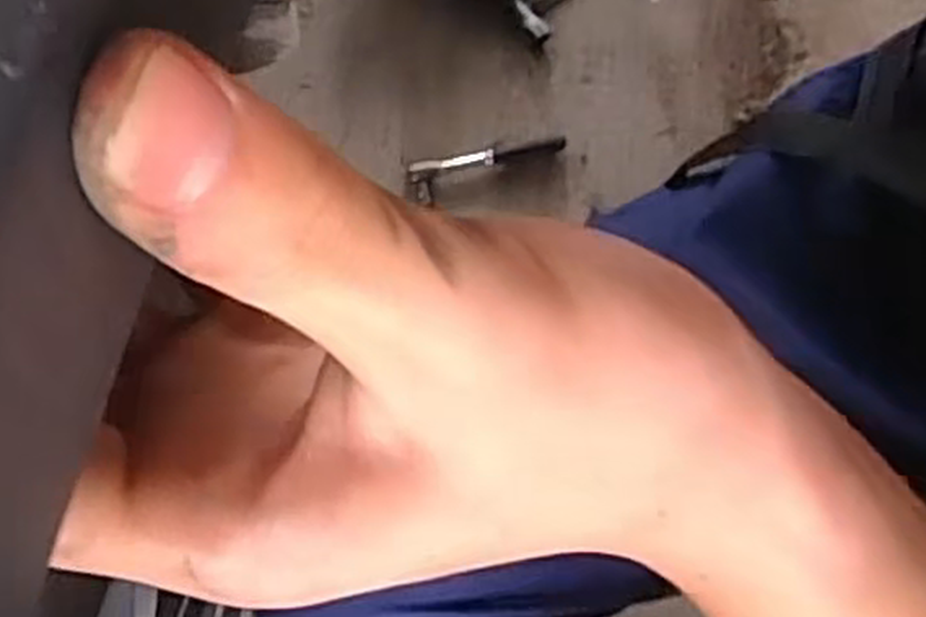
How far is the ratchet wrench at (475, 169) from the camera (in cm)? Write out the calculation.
Edge pixels: (405, 185), (565, 150)
Physical size across the line of sight: about 14.2 cm
Size in the image = sqrt((565 - 405)^2 + (185 - 150)^2) = 164 px
Focal length: about 1060 px
Distance from the camera = focal length * physical size / size in the image = 1060 * 14.2 / 164 = 91.8 cm
